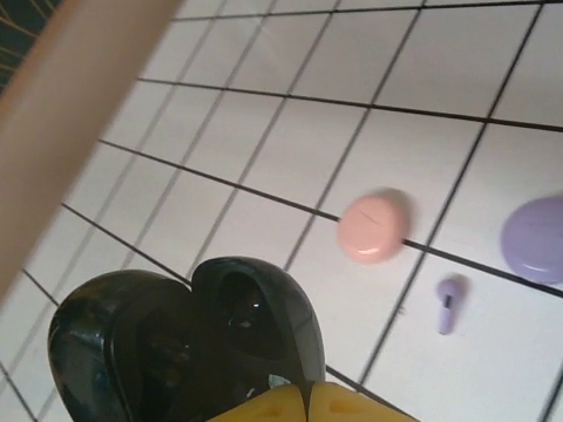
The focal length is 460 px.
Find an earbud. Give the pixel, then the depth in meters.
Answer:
(449, 303), 0.266 meters

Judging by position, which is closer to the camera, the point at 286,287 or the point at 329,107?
the point at 286,287

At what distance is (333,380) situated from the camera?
11.76 inches

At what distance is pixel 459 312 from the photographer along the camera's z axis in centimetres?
27.1

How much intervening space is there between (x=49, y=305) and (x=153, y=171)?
0.20 meters

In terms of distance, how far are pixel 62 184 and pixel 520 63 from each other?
602 mm

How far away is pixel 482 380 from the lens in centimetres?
24.7

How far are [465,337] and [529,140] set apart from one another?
134 millimetres

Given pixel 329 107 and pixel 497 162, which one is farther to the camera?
pixel 329 107

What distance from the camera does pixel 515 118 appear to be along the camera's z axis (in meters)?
0.31

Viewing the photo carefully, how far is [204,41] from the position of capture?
598 millimetres

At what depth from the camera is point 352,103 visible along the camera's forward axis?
400 mm

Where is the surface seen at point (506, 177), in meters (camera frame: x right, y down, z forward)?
(0.144, -0.021, 0.292)

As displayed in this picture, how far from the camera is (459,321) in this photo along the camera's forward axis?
26.9 centimetres

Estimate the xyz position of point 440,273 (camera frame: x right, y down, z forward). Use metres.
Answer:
(0.101, 0.040, 0.289)

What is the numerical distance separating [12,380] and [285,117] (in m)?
0.42

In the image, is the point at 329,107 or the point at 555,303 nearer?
the point at 555,303

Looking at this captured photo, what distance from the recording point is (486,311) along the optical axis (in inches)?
10.34
